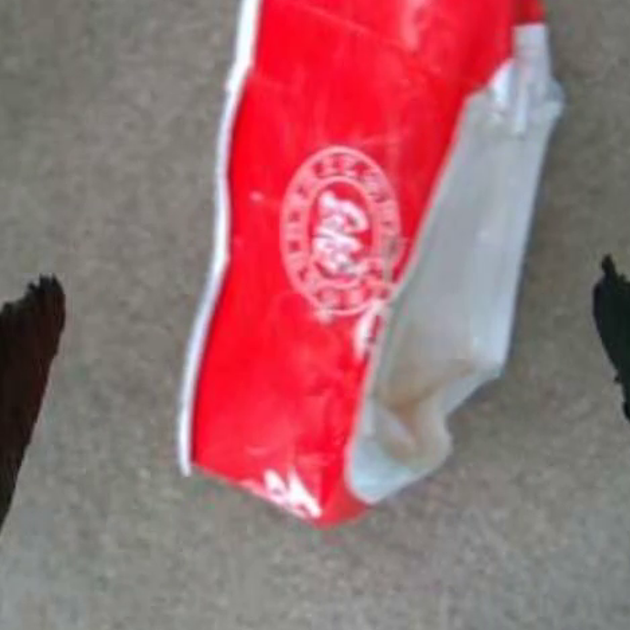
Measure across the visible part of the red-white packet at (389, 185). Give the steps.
Actual size ≈ 9.9 cm
Edges: (218, 155), (532, 211)
Apparent size = √((532 − 218)² + (211 − 155)²) = 319 px
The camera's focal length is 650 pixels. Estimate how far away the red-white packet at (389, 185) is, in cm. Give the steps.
Distance from the camera = focal length × actual size ÷ apparent size = 650 × 9.9 ÷ 319 = 20.2 cm
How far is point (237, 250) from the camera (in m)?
0.218
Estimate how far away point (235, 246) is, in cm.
21.9
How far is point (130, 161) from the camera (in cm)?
24.1
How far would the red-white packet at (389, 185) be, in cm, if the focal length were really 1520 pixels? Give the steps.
Distance from the camera = focal length × actual size ÷ apparent size = 1520 × 9.9 ÷ 319 = 47.2 cm
